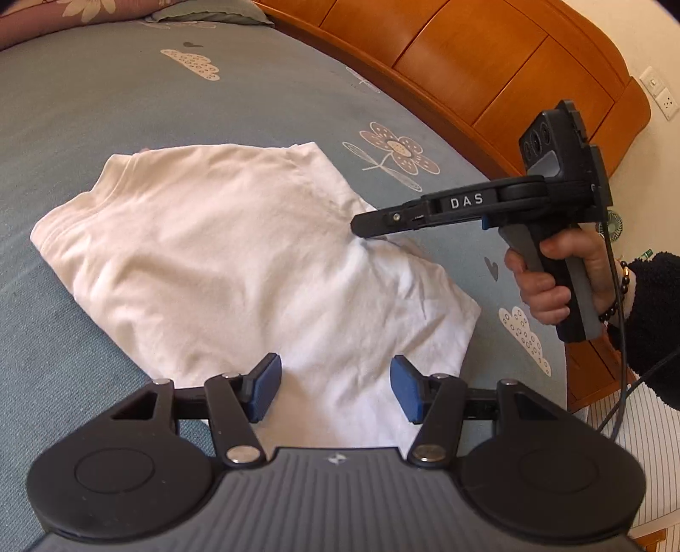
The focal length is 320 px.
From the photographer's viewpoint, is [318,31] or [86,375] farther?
[318,31]

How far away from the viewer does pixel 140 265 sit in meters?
0.146

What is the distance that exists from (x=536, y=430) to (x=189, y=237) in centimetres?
19.1

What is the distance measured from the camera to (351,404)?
0.589 ft

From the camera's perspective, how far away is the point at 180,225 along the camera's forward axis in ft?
0.577

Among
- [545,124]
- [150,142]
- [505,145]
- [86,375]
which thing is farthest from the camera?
[505,145]

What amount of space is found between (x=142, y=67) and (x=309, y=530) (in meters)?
0.488

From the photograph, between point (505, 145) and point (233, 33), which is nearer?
point (233, 33)

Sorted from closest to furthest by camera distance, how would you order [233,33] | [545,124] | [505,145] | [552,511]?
1. [552,511]
2. [545,124]
3. [233,33]
4. [505,145]

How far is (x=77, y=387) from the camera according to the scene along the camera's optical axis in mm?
114

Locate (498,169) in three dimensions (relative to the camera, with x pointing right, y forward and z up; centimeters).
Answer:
(41.0, 68.6, 29.5)

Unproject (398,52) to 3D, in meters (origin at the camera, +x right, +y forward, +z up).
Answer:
(0.161, 0.646, 0.606)

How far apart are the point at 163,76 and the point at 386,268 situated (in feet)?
1.213

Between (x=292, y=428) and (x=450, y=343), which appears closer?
(x=292, y=428)

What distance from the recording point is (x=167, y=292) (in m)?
0.148

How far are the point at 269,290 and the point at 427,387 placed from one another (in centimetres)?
12.1

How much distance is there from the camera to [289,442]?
14.8 centimetres

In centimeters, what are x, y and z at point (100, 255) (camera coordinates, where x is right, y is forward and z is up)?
(-13.2, 14.1, 1.7)

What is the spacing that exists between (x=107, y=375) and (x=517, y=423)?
0.578 feet

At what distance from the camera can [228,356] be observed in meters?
0.146

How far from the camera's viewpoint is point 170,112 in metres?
0.260

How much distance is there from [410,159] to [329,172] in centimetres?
28.0

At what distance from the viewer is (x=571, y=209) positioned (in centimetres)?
17.1
